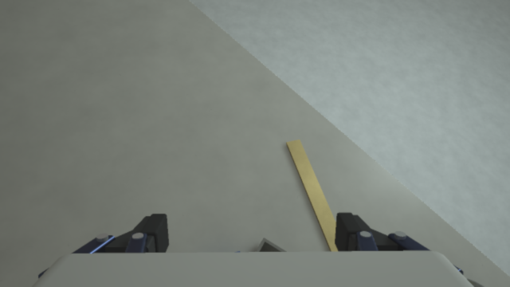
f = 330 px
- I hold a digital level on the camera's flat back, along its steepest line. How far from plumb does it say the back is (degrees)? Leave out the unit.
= 58
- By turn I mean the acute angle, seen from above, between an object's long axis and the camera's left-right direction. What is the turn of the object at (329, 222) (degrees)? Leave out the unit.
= 72
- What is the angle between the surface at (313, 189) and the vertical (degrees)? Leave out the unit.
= 90
